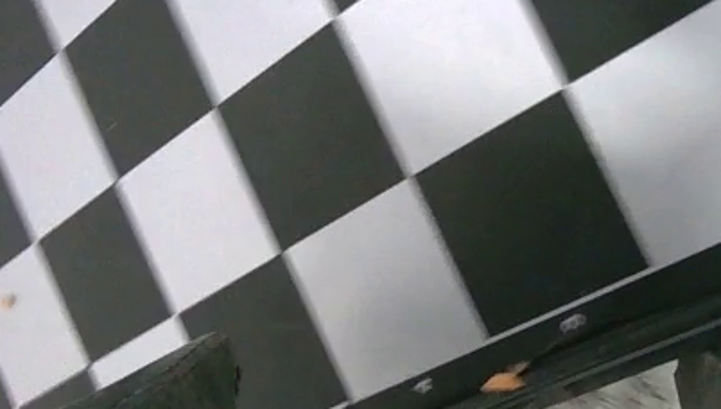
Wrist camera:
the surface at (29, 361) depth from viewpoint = 220 mm
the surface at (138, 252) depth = 195 mm
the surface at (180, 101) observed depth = 184 mm
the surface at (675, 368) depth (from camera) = 148 mm
